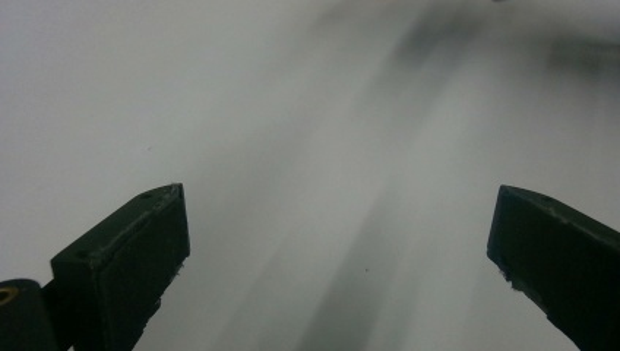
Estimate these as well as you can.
- closer: the spot at pixel x=461, y=225 or the spot at pixel x=553, y=265: The spot at pixel x=553, y=265.
- the spot at pixel x=247, y=189 distance from viewpoint: 162 mm.
- the spot at pixel x=408, y=300 range from camera: 141 mm.
- depth at the spot at pixel x=375, y=73: 222 mm.
- closer: the spot at pixel x=402, y=164 or the spot at pixel x=224, y=281: The spot at pixel x=224, y=281.
- the spot at pixel x=461, y=225 → the spot at pixel x=553, y=265 length: 95 mm.
